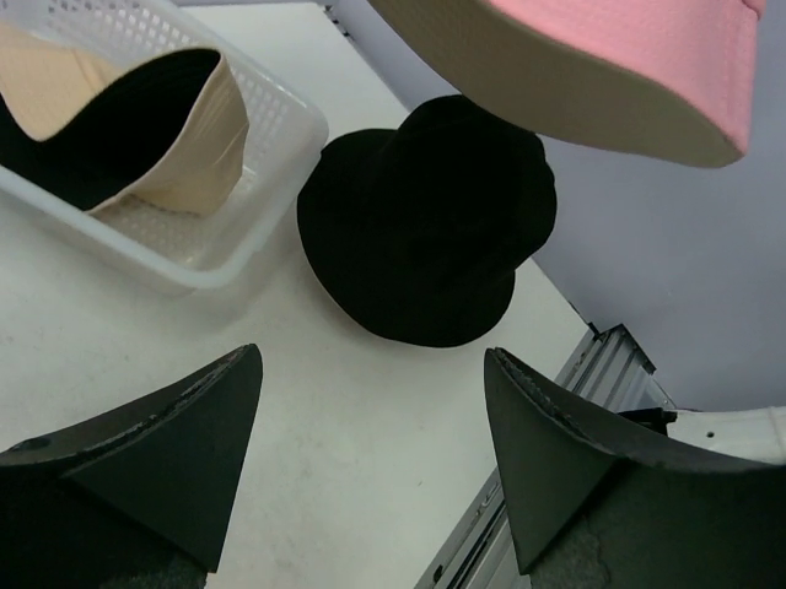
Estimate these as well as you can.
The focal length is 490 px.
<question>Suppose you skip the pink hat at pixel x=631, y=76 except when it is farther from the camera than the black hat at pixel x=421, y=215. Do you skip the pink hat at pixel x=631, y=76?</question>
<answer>yes</answer>
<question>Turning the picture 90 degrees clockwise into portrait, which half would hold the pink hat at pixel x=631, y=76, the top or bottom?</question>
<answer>bottom</answer>
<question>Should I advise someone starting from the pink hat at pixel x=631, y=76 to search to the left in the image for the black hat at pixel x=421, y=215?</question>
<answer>yes</answer>
